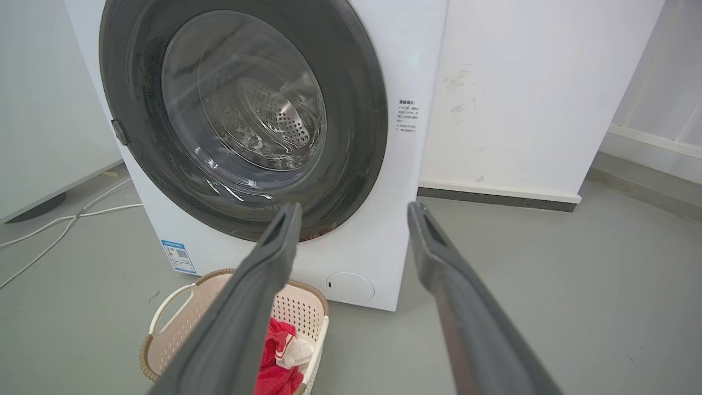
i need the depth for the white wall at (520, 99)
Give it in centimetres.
89.3 centimetres

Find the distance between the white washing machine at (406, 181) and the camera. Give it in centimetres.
46.1 centimetres

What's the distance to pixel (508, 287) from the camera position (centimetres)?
75.6 centimetres

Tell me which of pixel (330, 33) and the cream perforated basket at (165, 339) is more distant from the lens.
the cream perforated basket at (165, 339)

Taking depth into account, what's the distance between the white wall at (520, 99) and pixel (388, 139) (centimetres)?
73.2 centimetres

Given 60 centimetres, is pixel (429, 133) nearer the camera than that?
no

